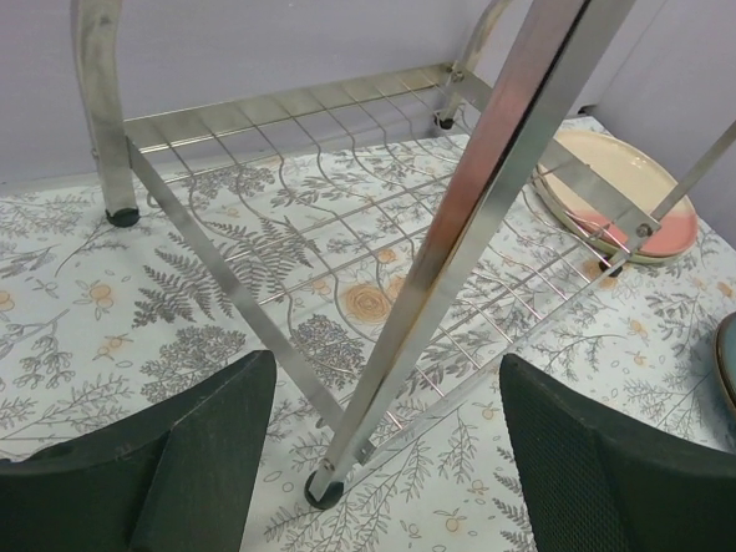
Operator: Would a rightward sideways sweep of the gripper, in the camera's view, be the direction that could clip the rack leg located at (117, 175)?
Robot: no
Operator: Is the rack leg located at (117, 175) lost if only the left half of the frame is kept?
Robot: no
